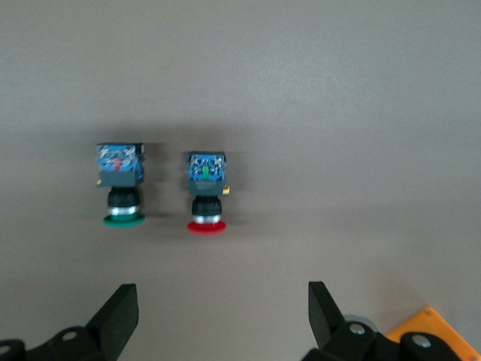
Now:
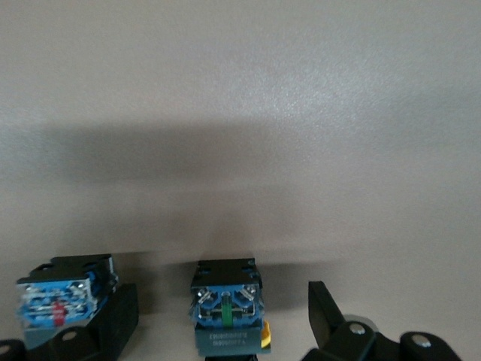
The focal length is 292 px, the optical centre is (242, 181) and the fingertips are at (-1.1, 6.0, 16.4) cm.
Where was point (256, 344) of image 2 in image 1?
[220, 190]
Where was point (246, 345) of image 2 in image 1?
[214, 190]
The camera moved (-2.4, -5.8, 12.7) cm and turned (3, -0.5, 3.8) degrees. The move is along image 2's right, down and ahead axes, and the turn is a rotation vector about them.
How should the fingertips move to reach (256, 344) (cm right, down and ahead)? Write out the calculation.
In image 1: (220, 190)
Lens distortion: small
Without the rotation = (220, 190) rotated by (-3, 0.5, -3.8) degrees = (224, 207)
Disparity in y = 207 - 344 = -137 px
Pixels from centre = 207 - 181 = 26 px
Depth = (focal length * move down - pixels from centre * move ahead) / disparity = (292 * (-5.8) - 26 * 12.7) / (-137) = (-1693.6 - 330.2) / (-137) = -2023.8 / (-137) = 14.8 cm
Right of the camera = (x - centre x) * depth / focal length = (256 - 242) * 14.8 / 292 = 0.7 cm
Down from the camera = (y - centre y) * depth / focal length = (344 - 181) * 14.8 / 292 = 8.3 cm
Offset = (right, down, depth) - fingertips = (0.7, 8.3, 14.8) - (-1.1, 6.0, 16.4) = (1.8, 2.3, -1.6) cm
Is that point where the fingertips would close? no
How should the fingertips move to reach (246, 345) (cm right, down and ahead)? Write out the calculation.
In image 1: (214, 190)
Lens distortion: small
Without the rotation = (214, 190) rotated by (-3, 0.5, -3.8) degrees = (218, 207)
Disparity in y = 207 - 345 = -138 px
Pixels from centre = 207 - 181 = 26 px
Depth = (focal length * move down - pixels from centre * move ahead) / disparity = (292 * (-5.8) - 26 * 12.7) / (-138) = (-1693.6 - 330.2) / (-138) = -2023.8 / (-138) = 14.7 cm
Right of the camera = (x - centre x) * depth / focal length = (246 - 242) * 14.7 / 292 = 0.2 cm
Down from the camera = (y - centre y) * depth / focal length = (345 - 181) * 14.7 / 292 = 8.3 cm
Offset = (right, down, depth) - fingertips = (0.2, 8.3, 14.7) - (-1.1, 6.0, 16.4) = (1.3, 2.3, -1.7) cm
Is that point where the fingertips would close? no
